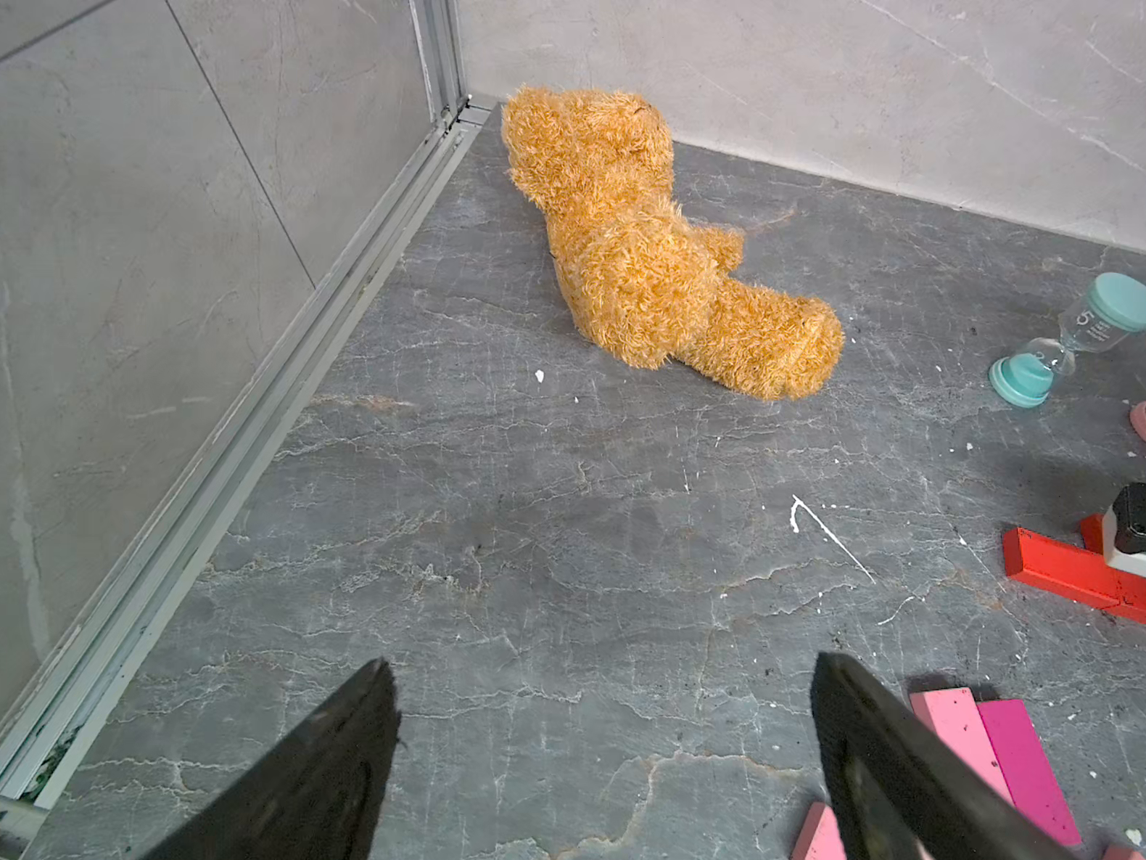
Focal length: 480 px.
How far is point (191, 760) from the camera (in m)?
0.235
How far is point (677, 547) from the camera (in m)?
0.307
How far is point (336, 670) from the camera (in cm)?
25.9
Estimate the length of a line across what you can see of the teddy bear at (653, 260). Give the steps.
Real span ≈ 23.8 cm
Edges: (511, 98), (774, 399)
Span in pixels = √((774 - 511)² + (399 - 98)²) = 400 px
